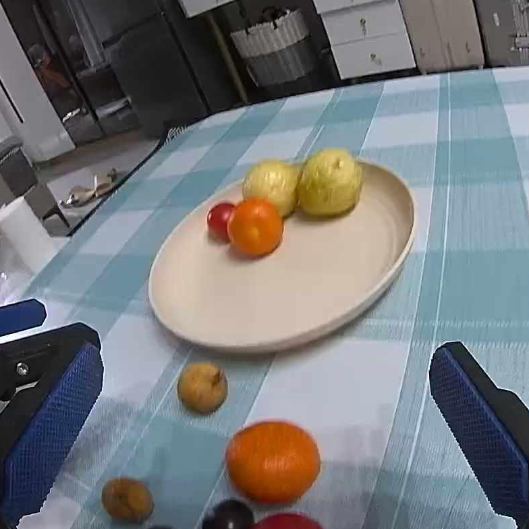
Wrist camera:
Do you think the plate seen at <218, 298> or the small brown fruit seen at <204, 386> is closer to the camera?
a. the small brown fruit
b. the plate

a. the small brown fruit

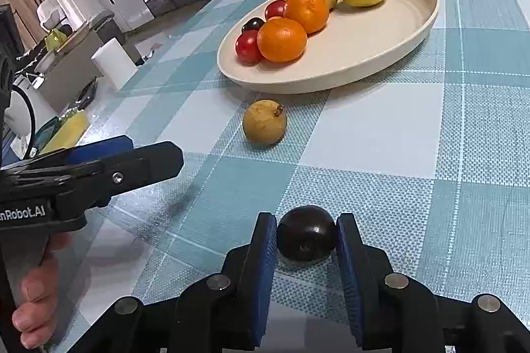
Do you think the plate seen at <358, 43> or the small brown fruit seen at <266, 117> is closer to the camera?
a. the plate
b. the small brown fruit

b. the small brown fruit

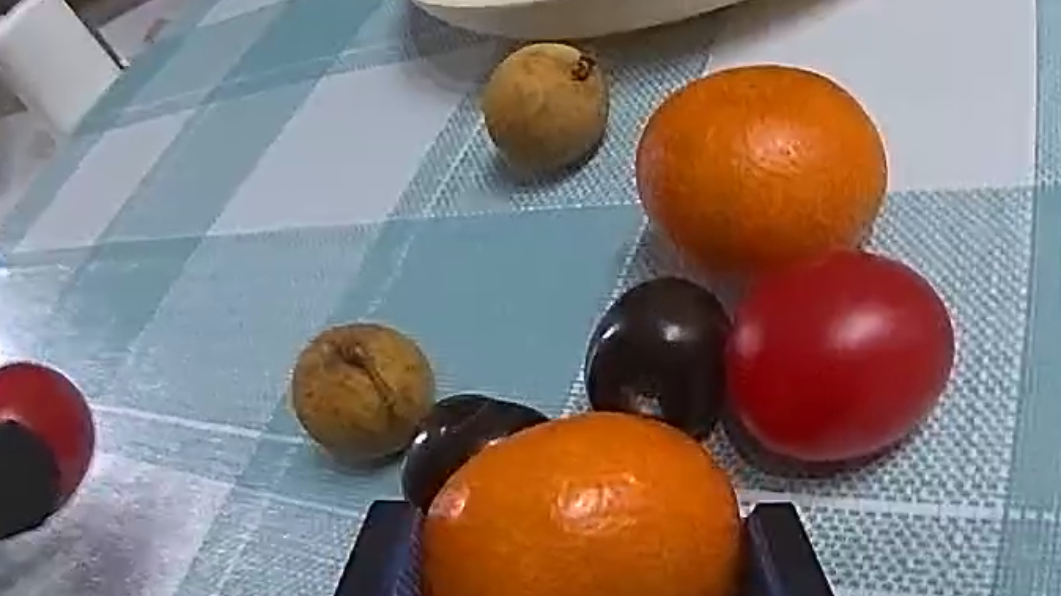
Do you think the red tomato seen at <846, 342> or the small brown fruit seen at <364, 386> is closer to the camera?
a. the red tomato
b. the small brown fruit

a. the red tomato

